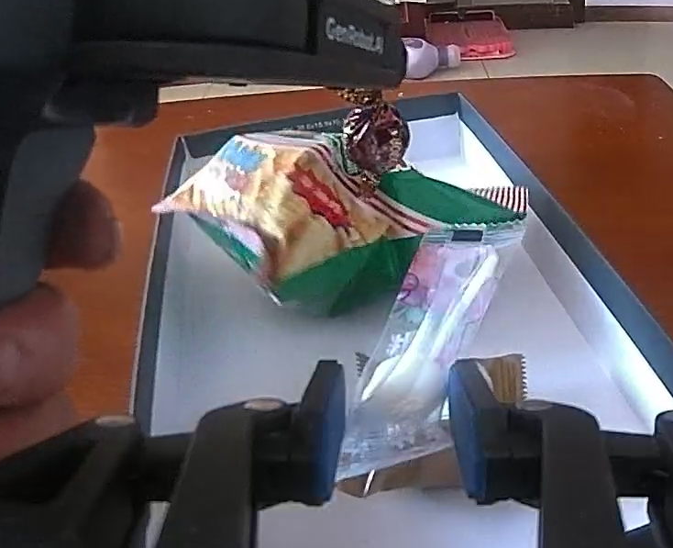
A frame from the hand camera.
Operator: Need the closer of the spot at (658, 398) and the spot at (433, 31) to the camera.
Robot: Closer: the spot at (658, 398)
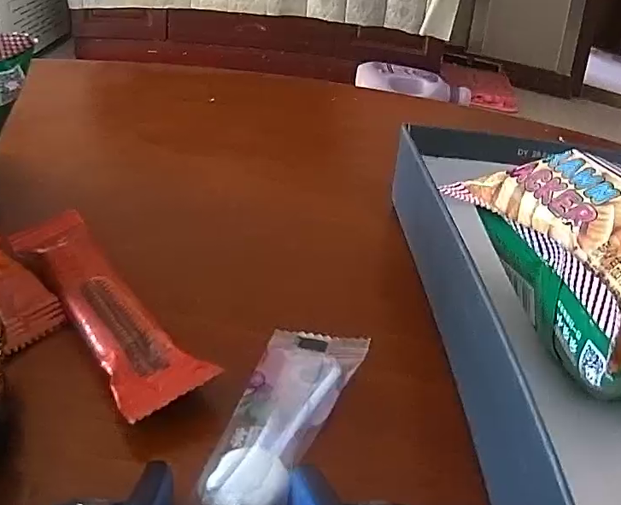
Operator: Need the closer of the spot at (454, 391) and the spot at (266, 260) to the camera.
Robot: Closer: the spot at (454, 391)
